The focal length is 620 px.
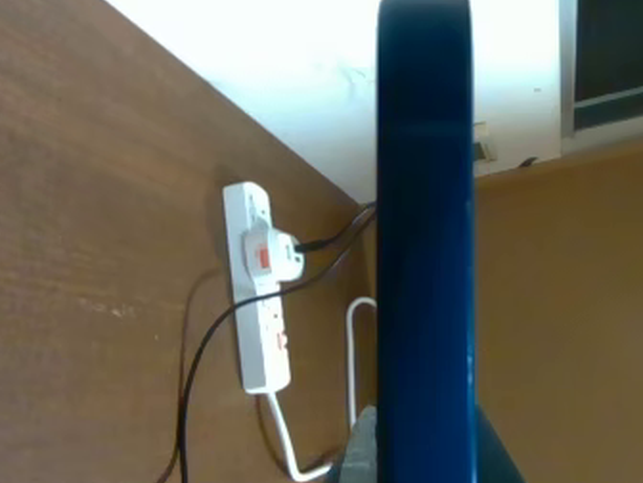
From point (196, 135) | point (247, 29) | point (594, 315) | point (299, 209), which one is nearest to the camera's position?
point (247, 29)

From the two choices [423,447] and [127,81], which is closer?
[423,447]

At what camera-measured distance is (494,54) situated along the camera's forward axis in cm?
65.7

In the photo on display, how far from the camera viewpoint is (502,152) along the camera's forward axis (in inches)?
37.06

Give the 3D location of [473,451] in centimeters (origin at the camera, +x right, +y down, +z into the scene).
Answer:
(1.7, 2.3, 6.7)

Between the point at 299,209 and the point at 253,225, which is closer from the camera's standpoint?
the point at 253,225

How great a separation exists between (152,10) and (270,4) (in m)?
0.097

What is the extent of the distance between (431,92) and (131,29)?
1.750 feet

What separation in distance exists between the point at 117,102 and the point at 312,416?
412 millimetres

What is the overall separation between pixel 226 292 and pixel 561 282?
577mm

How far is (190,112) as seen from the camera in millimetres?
612

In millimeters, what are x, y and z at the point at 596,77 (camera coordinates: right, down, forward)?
(387, -231, 819)

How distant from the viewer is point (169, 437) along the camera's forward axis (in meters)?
0.491

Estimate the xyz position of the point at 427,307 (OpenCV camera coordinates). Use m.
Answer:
(0.012, 0.007, 0.066)

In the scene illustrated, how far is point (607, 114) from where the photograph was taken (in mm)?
937

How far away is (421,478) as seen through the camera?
0.216 feet

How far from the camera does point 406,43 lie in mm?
69

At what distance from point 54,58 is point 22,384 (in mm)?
219

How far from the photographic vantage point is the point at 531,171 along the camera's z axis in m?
1.004

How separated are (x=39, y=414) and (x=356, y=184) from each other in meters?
0.674

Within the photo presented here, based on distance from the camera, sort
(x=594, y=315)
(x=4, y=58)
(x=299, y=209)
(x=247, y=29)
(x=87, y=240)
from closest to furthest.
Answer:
(x=4, y=58)
(x=87, y=240)
(x=247, y=29)
(x=299, y=209)
(x=594, y=315)

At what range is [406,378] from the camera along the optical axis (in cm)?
6.6

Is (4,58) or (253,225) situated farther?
(253,225)
